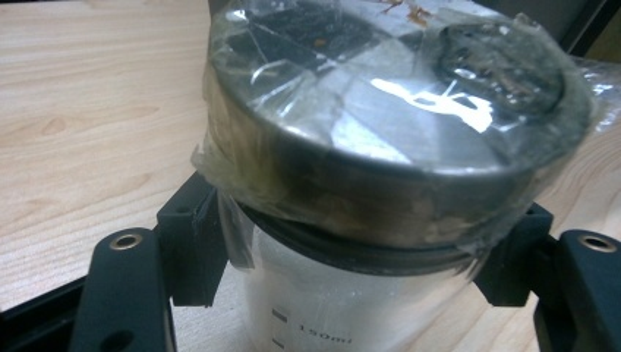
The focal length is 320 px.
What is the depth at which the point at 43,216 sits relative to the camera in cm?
12.6

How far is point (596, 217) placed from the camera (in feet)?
0.52

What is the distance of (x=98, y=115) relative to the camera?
0.550 ft

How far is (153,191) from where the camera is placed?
0.458 feet

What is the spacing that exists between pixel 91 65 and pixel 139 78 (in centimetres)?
3.3

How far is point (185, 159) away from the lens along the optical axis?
0.15 m

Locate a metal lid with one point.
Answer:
[388, 125]

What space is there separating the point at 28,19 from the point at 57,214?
183 millimetres

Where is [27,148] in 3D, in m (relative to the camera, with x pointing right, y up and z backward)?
(-0.132, 0.012, -0.147)

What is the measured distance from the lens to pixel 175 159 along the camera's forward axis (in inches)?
6.04

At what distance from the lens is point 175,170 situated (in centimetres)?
14.9

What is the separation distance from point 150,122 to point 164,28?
10.9cm

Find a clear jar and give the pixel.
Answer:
[322,308]

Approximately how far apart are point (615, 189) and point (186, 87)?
25.1 centimetres

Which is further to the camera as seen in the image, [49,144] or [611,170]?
[611,170]

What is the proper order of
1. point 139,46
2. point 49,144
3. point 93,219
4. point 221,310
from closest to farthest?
point 221,310 < point 93,219 < point 49,144 < point 139,46

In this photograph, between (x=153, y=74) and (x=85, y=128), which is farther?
(x=153, y=74)

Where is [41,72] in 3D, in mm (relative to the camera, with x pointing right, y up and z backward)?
(-157, 60, -185)

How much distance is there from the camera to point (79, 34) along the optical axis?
0.22 meters
